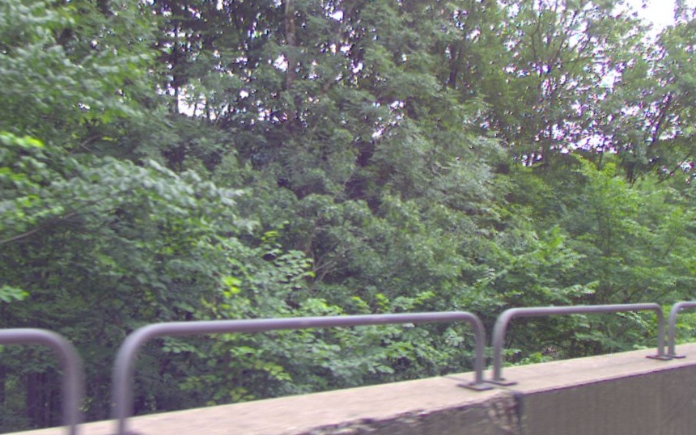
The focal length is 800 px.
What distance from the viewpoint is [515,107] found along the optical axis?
31.2 m

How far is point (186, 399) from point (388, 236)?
4.56 meters

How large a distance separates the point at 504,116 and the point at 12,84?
23.3 meters

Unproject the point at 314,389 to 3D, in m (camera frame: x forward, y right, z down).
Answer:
(12.03, -0.54, 2.48)

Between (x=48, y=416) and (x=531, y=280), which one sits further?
(x=48, y=416)

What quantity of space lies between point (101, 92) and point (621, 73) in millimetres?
26288

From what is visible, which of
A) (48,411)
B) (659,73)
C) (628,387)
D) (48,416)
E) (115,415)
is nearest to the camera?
(628,387)

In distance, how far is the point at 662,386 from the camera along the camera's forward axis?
576 centimetres

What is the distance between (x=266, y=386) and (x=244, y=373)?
2.38 metres

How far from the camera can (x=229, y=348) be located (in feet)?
32.5

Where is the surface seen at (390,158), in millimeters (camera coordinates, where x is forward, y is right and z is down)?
(20286, 936, -1385)

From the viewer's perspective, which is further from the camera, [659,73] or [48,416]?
[659,73]

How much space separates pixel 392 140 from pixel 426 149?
0.93m

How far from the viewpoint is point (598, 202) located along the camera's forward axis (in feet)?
74.6

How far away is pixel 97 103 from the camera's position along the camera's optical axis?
37.9 feet

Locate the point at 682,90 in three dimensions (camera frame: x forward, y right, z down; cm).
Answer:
(2961, 1094, -403)

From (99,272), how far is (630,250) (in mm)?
15264

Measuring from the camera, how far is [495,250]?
698 inches

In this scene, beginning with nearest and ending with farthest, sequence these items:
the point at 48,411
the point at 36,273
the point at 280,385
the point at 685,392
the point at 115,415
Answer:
the point at 685,392 < the point at 280,385 < the point at 36,273 < the point at 115,415 < the point at 48,411

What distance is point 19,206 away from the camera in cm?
835

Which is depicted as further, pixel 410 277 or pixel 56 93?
pixel 410 277

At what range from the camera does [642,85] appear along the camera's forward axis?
103 ft

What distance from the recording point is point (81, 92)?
9.84m
